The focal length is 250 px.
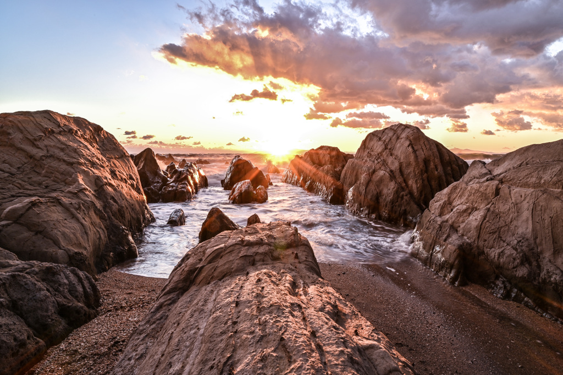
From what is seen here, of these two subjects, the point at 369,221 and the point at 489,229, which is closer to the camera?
the point at 489,229

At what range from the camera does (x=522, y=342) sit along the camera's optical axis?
3248 mm

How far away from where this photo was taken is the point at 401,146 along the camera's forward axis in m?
10.3

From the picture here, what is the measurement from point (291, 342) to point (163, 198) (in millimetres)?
13342

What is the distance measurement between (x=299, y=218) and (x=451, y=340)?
745 cm

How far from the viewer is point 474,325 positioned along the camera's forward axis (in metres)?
3.55

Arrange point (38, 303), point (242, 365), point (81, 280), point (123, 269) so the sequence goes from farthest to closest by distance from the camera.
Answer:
1. point (123, 269)
2. point (81, 280)
3. point (38, 303)
4. point (242, 365)

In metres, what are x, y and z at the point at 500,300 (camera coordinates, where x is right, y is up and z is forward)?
(3.67, -1.90, 4.16)

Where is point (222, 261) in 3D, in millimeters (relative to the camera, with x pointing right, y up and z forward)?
(-744, -936, 3148)

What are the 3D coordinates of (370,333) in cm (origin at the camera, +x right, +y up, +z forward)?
(75, -123, 209)

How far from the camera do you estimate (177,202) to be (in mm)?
13398

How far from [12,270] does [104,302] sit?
1.16 metres

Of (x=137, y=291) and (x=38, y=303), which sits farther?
(x=137, y=291)

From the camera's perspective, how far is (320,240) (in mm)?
7652

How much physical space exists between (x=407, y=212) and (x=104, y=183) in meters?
9.51

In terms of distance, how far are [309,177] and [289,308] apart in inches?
671

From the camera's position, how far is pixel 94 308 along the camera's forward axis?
3344 millimetres

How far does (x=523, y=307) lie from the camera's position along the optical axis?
3949mm

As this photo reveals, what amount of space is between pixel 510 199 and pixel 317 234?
4.95 metres

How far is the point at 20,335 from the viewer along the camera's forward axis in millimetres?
2447

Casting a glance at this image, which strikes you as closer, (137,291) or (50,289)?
(50,289)

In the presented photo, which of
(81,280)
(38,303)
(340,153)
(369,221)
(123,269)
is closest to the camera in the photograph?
(38,303)

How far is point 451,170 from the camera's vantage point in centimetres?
938
